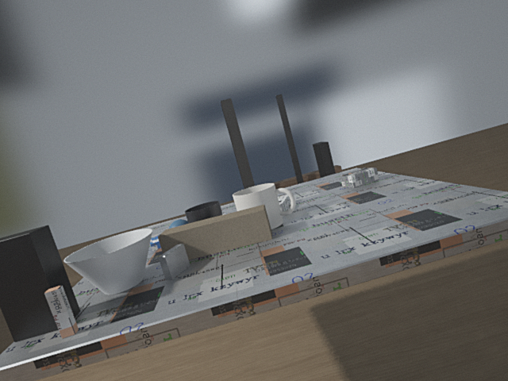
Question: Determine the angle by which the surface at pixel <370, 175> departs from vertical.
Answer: 1°

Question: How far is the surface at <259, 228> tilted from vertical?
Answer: 0°

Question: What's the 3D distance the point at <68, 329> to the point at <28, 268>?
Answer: 10.3 cm

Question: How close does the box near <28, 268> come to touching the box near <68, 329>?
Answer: 2.3 cm

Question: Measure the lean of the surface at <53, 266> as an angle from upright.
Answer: 0°

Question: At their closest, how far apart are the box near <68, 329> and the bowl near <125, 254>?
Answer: 6.7 cm

